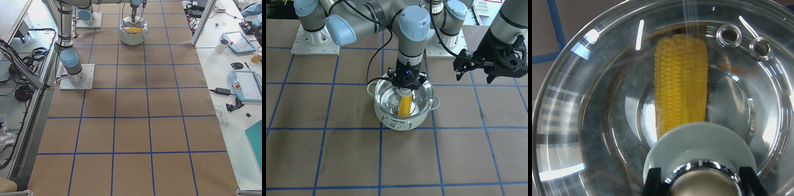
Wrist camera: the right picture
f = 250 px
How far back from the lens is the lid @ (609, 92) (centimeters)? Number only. 24.1
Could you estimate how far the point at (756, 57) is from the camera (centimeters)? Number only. 21.8
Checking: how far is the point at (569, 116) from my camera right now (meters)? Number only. 0.212
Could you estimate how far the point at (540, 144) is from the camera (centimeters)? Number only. 20.0
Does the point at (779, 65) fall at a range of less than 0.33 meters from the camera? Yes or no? yes
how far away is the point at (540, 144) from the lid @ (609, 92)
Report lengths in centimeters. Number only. 7.1
